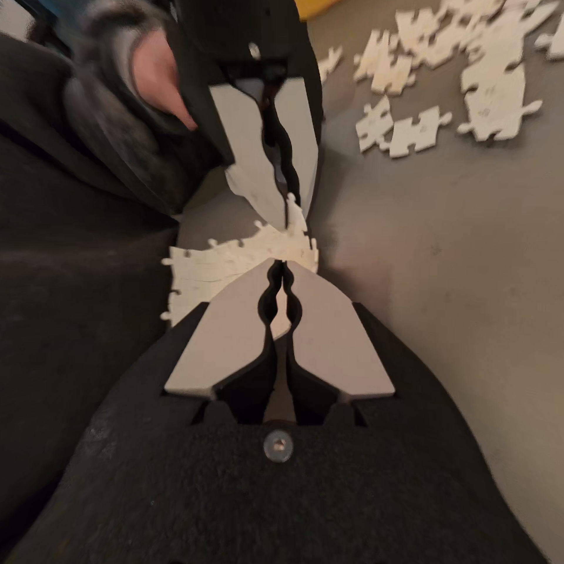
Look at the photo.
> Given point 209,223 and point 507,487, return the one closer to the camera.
Point 507,487
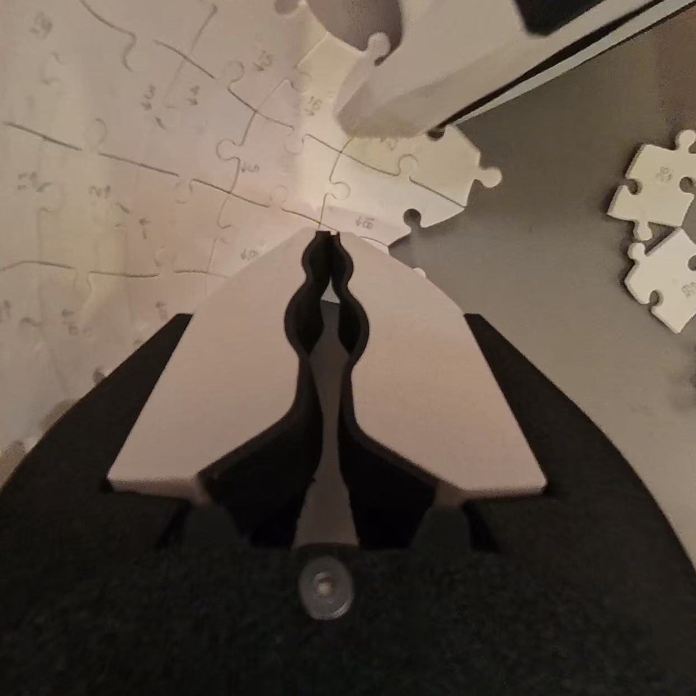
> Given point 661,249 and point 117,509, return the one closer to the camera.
Point 117,509
